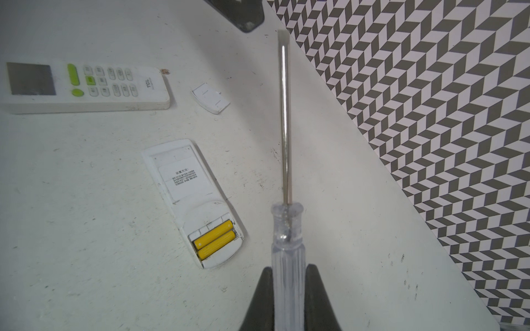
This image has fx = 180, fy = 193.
Range to the face-up remote located at <86, 86>, in centimeters? Answer in JSON.
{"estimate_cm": 20.6}
Which of the open remote located at <184, 177> and the battery cover is at the front, depth-wise? Answer in JSON.
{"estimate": "open remote"}
The battery cover less wide than 10 centimetres? Answer in JSON.
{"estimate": true}
Now find how far the open remote located at <184, 177> is from the battery cover located at <210, 97>. I need it in centimeters. Answer in JSON.
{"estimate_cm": 14.4}
Checking: how far is the face-up remote located at <86, 86> from the worktop located at <86, 214>, in centimeters? Answer in JSON.
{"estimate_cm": 13.6}
